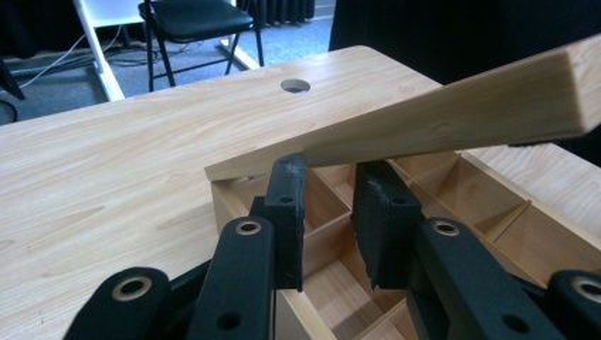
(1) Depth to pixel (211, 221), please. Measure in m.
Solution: 0.301 m
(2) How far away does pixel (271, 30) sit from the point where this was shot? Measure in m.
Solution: 2.316 m
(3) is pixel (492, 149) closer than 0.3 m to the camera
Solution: no
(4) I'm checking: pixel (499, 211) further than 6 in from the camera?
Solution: yes
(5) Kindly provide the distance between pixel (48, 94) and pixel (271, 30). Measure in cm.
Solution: 147.4 cm
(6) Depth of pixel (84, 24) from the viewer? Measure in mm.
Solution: 1432 mm
